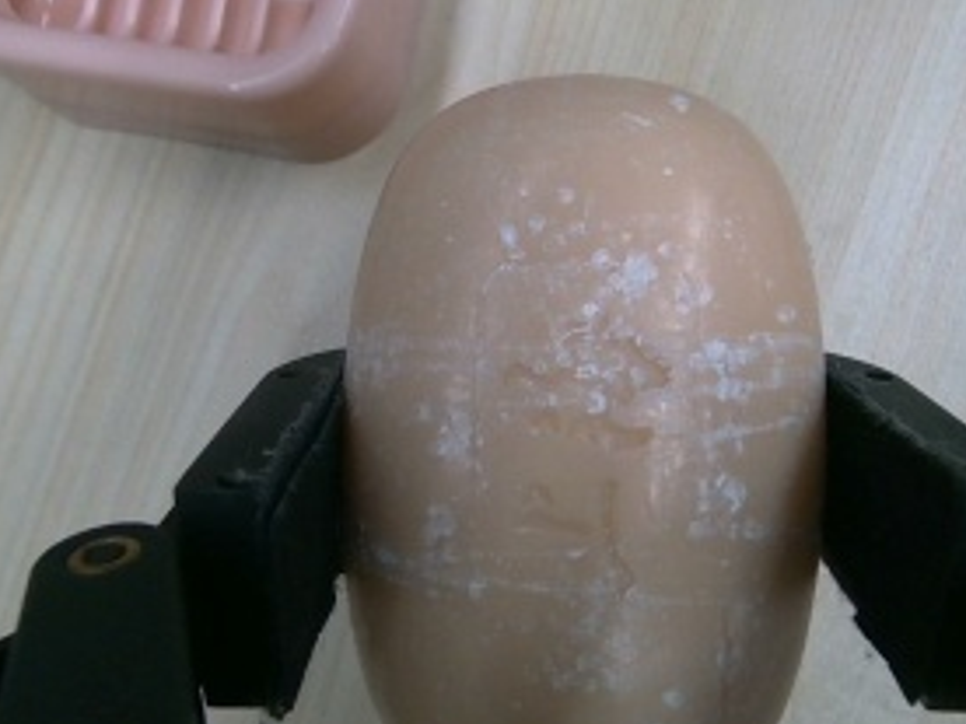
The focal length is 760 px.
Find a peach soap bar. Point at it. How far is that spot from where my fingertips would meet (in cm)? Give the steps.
Where the fingertips would meet: at (572, 407), depth ≈ 11.4 cm
Peach soap bar: at (586, 417), depth ≈ 7.3 cm
Forward = object depth - fingertip depth = 7.3 - 11.4 = -4.1 cm
Right of the fingertips ≈ -0.2 cm
Down from the fingertips ≈ -0.2 cm
Total distance = √(forward² + right² + down²) = √((-4.1)² + (-0.2)² + (-0.2)²) = 4.1 cm
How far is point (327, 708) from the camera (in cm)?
15.7
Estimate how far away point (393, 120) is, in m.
0.16
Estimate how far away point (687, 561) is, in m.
0.07
